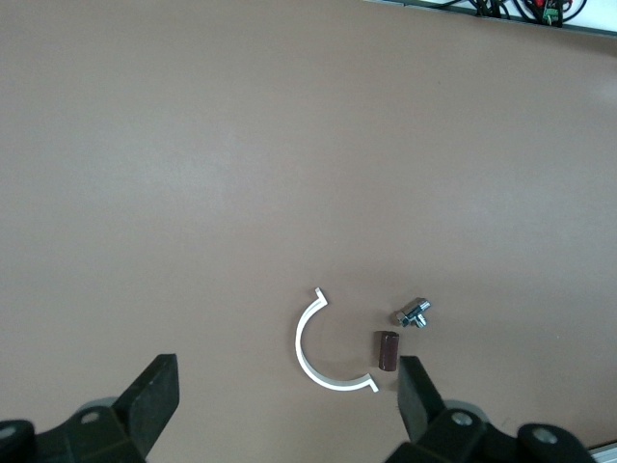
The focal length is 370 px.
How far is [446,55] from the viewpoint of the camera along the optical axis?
625 mm

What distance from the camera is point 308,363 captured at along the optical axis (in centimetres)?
64.1

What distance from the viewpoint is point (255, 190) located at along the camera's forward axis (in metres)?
0.63

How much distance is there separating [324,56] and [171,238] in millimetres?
398

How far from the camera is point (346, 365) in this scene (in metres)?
0.64

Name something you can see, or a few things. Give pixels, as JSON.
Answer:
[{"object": "white half ring", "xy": [312, 372]}]

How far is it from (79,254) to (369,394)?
0.55m

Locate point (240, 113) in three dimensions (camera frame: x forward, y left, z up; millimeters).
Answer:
(620, 118, 203)

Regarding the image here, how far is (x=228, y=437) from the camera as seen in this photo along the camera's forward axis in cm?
64.5

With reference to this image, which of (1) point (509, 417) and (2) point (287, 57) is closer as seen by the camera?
(2) point (287, 57)

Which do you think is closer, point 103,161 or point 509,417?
point 103,161

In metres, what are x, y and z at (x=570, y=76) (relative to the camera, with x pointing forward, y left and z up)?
(0.632, -0.442, 0.271)

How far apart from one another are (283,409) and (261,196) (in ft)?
1.21

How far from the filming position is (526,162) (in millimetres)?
636

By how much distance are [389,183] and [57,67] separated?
581 mm

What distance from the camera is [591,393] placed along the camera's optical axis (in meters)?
0.66

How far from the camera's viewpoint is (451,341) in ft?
2.12
